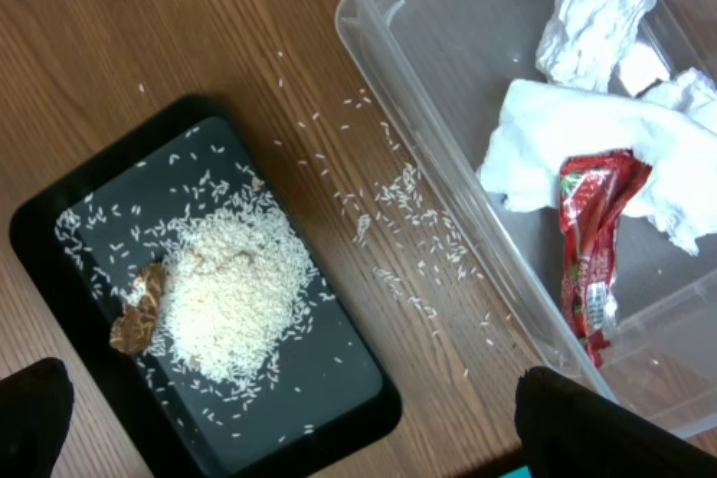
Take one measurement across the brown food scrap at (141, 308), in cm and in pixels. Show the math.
Physical size: about 6.9 cm
Edge pixels: (124, 351), (159, 264)
Size in the image = sqrt((159 - 124)^2 + (351 - 264)^2) = 94 px
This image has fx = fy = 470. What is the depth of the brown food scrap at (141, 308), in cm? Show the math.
Depth = focal length * physical size / size in the image = 470 * 6.9 / 94 = 34.5 cm
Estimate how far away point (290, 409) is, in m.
0.364
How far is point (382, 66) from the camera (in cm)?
33.5
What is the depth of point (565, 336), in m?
0.247
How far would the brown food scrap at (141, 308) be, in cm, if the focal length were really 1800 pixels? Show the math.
Depth = focal length * physical size / size in the image = 1800 * 6.9 / 94 = 132.1 cm
